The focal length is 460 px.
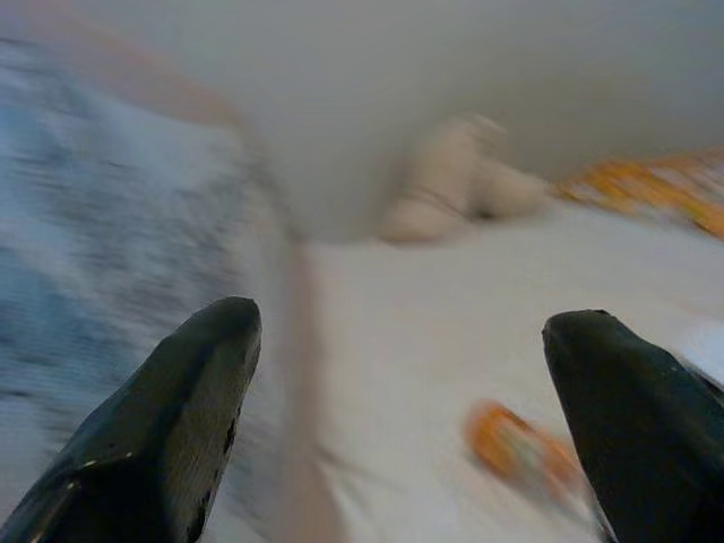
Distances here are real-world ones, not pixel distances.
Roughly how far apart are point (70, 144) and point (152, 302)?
0.299 ft

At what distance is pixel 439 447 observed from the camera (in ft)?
1.584

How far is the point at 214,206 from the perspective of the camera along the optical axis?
480 mm

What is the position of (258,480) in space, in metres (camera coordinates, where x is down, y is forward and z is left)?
(0.139, 0.303, 0.072)

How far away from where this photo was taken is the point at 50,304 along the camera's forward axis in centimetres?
16.7

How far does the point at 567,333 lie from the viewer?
9.2cm

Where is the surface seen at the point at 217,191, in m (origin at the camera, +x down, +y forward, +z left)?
(-0.091, 0.530, 0.172)

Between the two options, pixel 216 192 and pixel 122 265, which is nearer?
pixel 122 265

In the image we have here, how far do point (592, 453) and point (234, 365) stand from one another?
0.220 feet

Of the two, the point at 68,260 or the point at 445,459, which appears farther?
the point at 445,459

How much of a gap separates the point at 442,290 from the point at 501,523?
52.6 centimetres

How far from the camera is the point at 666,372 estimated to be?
0.070m

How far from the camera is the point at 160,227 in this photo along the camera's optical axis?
11.90 inches

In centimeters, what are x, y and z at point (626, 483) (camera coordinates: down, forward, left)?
(3.4, 7.2, -4.1)

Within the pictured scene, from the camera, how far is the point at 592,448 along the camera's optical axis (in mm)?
82

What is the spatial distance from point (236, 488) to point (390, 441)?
10.75 inches

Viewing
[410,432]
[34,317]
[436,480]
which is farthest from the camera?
[410,432]

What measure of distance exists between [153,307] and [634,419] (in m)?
0.233

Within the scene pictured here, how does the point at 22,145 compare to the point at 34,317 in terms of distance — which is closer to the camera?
the point at 34,317

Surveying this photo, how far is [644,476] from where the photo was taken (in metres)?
0.067

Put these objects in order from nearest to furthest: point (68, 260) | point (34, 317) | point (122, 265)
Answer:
point (34, 317)
point (68, 260)
point (122, 265)

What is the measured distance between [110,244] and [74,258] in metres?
0.035

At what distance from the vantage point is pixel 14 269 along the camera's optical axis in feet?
0.516
